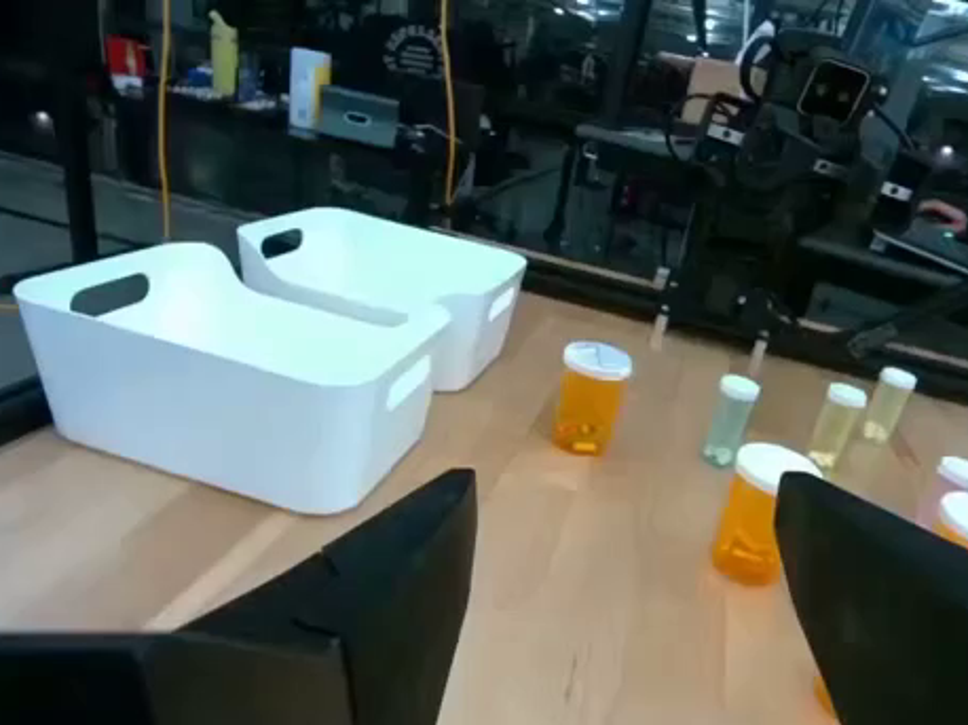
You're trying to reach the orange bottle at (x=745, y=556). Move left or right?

Hmm, right.

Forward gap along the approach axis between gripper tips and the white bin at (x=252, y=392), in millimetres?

Around 207 mm forward.

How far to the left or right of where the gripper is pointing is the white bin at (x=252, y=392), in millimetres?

Maybe 160 mm left.

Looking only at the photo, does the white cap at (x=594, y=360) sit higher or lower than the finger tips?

The white cap at (x=594, y=360) is higher in the photo.

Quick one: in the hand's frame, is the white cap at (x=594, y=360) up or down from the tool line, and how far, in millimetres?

The gripper should go 81 mm down.

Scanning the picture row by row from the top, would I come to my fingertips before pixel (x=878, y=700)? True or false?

True.

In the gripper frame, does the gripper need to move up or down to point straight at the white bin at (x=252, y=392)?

Move down.

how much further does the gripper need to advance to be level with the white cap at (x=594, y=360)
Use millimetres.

329 mm.

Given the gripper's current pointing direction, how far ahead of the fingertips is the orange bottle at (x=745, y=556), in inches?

Estimated 8.7 in.

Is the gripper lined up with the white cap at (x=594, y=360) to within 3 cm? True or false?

false

